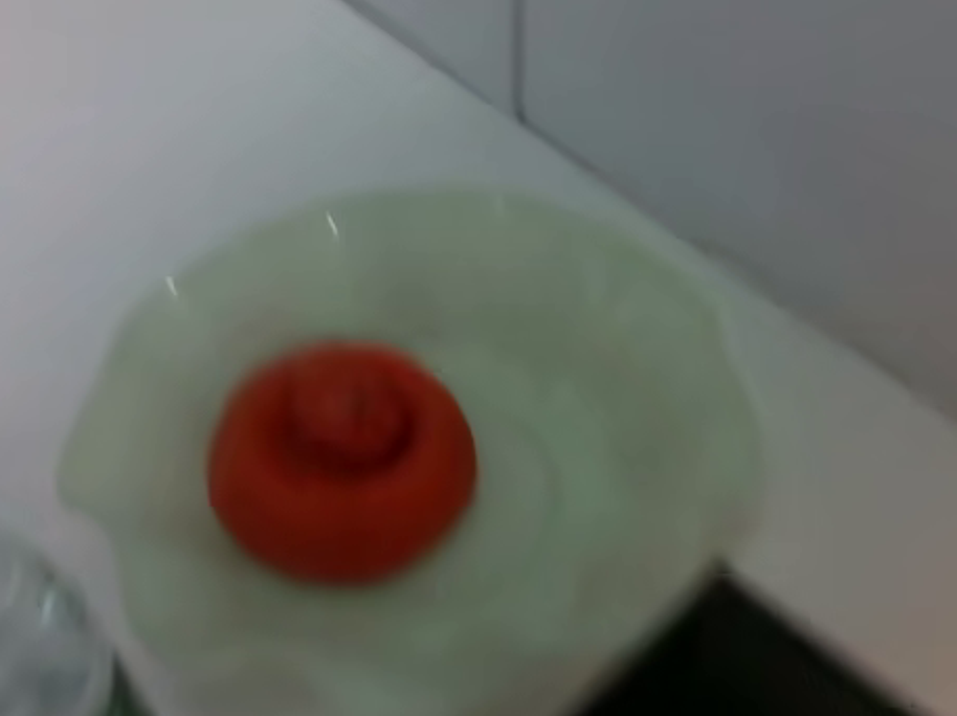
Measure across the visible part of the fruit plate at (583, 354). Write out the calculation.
Physical size ≈ 21.6 cm
Edge pixels: (166, 665), (642, 248)
Apparent size = √((642 − 166)² + (665 − 248)²) = 633 px
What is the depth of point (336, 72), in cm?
60.6
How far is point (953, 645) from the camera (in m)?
0.421
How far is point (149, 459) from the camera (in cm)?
41.9
